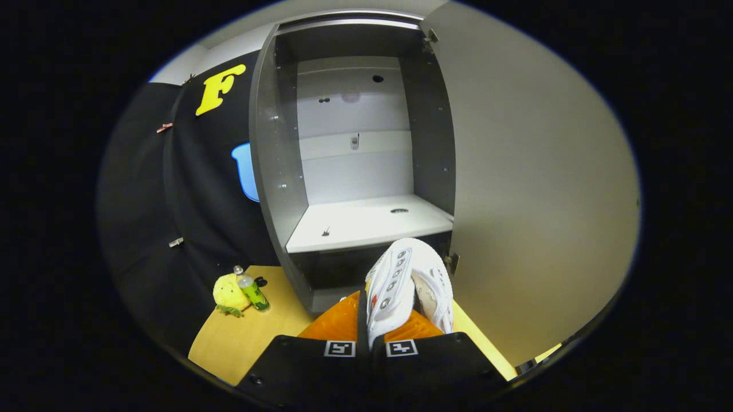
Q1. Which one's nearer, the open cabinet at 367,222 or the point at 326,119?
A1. open cabinet at 367,222

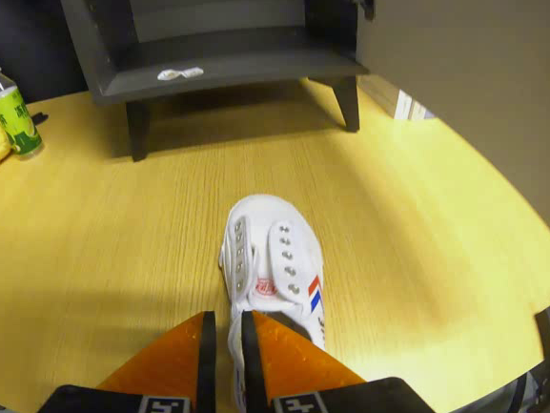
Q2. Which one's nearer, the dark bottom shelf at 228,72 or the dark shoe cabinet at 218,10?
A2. dark bottom shelf

